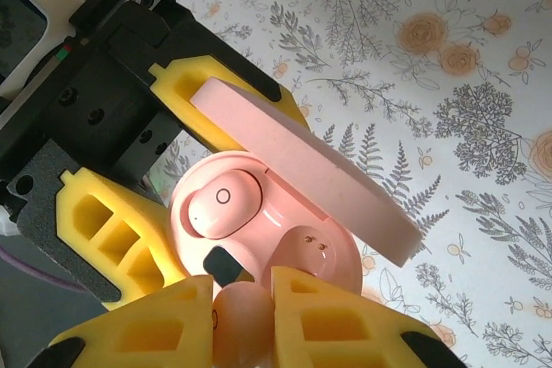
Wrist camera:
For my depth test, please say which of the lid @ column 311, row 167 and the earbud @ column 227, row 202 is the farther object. earbud
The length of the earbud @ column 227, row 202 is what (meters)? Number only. 0.02
